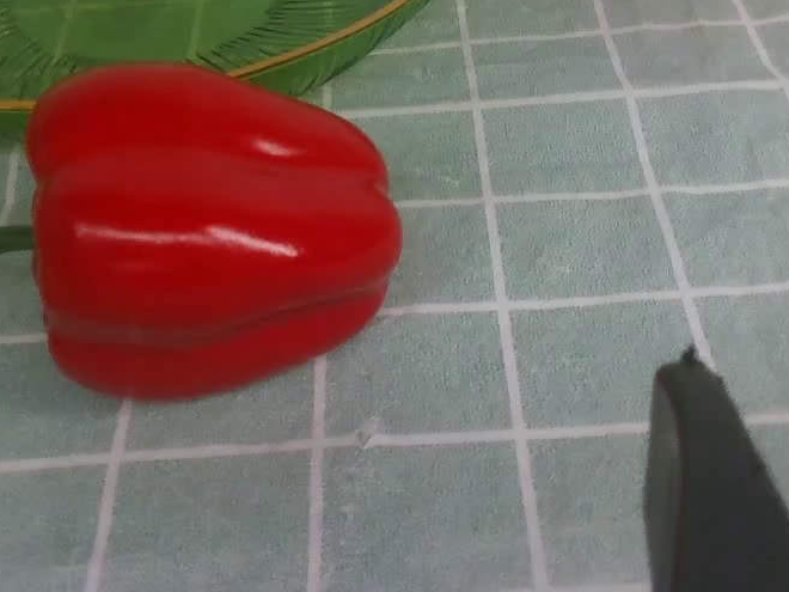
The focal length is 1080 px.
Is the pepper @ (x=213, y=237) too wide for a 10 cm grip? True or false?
False.
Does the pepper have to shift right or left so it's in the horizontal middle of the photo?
Right.
